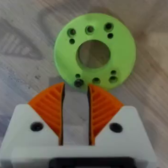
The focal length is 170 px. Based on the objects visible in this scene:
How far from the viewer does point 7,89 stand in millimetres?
236

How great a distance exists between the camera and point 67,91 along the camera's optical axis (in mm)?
227

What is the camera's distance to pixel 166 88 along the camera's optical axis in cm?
21.4

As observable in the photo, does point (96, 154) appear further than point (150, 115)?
No

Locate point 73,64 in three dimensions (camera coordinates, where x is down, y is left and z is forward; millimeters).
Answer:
(-22, 13, 196)

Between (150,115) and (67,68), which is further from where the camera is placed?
(150,115)

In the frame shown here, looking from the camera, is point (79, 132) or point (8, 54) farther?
point (79, 132)

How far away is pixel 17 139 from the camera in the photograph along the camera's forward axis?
123mm

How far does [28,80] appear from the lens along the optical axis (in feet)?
0.748

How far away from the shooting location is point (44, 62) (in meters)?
0.217

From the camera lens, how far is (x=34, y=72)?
223 mm

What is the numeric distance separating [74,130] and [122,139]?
0.135 m

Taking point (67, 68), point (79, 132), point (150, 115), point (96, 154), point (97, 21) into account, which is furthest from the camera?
point (79, 132)

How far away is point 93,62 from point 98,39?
1.49 inches

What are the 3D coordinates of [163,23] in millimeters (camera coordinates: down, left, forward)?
(-65, -85, 188)

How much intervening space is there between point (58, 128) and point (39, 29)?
12.5cm

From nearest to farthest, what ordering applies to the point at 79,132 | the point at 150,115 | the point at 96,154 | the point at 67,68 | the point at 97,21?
1. the point at 96,154
2. the point at 97,21
3. the point at 67,68
4. the point at 150,115
5. the point at 79,132

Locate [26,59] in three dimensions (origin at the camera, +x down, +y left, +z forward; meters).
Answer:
(-0.032, 0.075, 0.218)

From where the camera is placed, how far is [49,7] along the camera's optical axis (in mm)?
192

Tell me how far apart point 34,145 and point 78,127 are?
13.4 centimetres

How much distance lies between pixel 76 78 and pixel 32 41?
0.236 ft

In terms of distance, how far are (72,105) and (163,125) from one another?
0.123 m

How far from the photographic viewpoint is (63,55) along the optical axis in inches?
7.47
